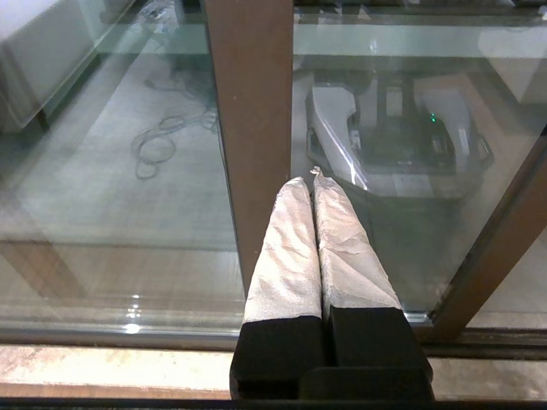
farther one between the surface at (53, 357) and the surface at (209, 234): the surface at (53, 357)
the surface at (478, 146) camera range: 55 cm
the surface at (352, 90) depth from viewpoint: 47 cm
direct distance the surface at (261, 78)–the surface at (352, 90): 15 cm
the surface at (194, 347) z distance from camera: 104 cm
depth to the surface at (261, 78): 38 cm
